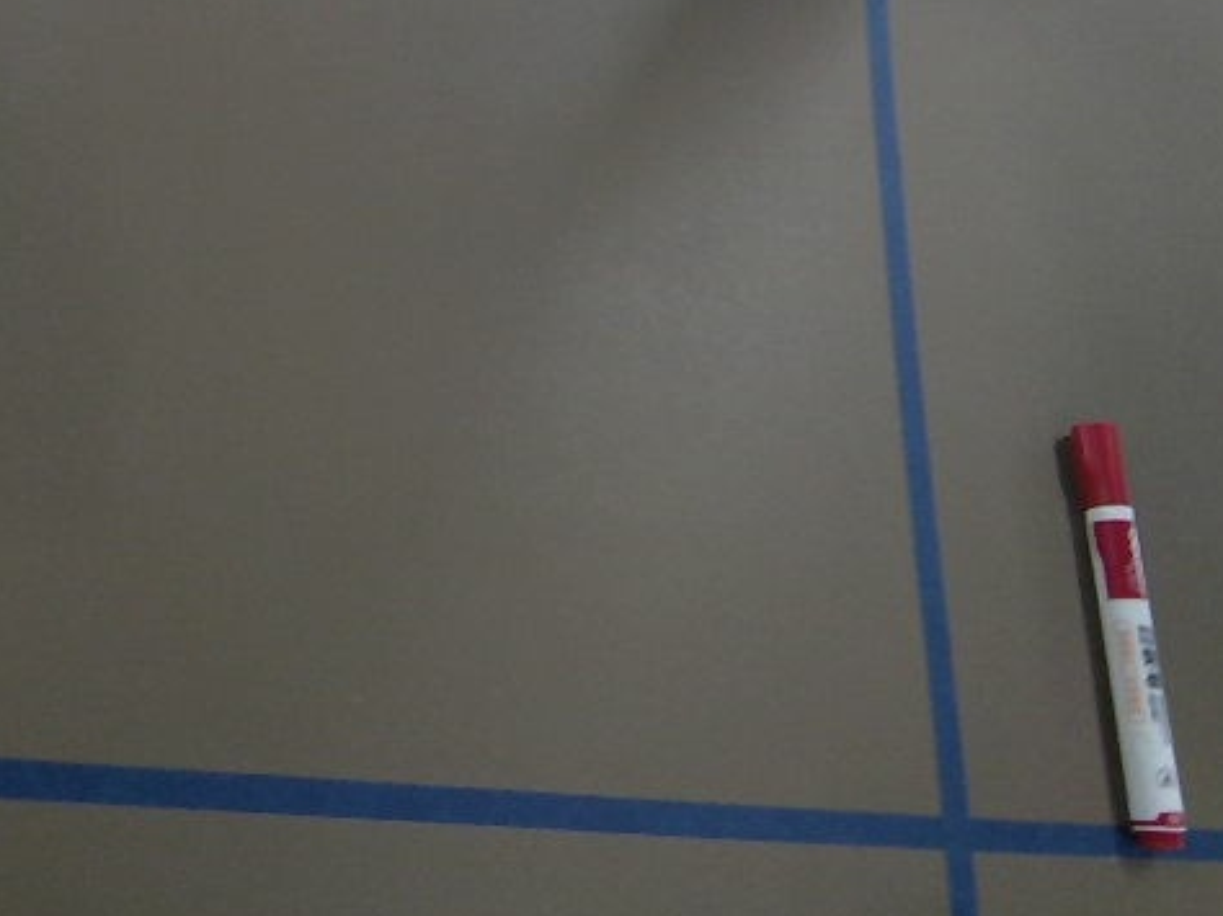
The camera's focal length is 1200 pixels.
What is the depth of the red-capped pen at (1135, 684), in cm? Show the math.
True size ≈ 14.4 cm
Opposite edges: (1094, 425), (1162, 850)
Size in pixels = √((1162 − 1094)² + (850 − 425)²) = 430 px
Depth = focal length × true size / size in pixels = 1200 × 14.4 / 430 = 40.2 cm
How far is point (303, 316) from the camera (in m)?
0.37
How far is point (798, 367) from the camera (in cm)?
41.6
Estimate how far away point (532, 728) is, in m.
0.36
